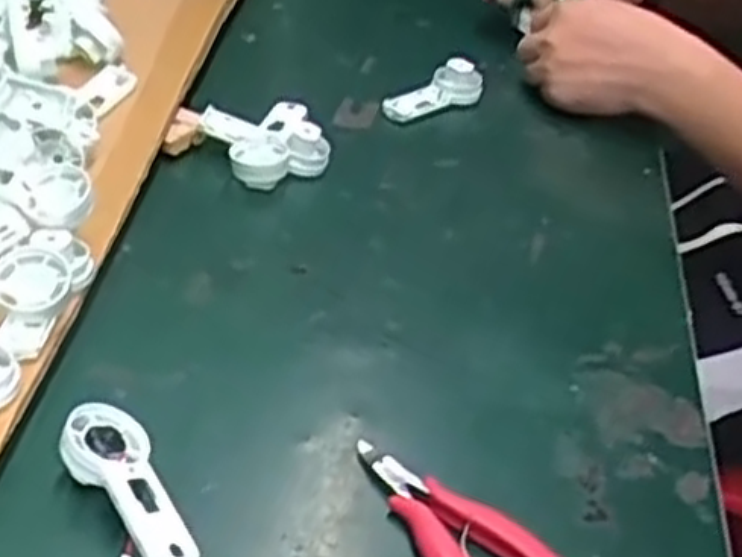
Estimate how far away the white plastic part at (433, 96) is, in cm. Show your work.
Opposite edges: (392, 122), (477, 68)
Physical size ~ 8.3 cm
Size in the image = sqrt((477 - 392)**2 + (122 - 68)**2) = 101 px
Focal length ~ 1030 px
Depth = focal length * physical size / size in the image = 1030 * 8.3 / 101 = 84.6 cm
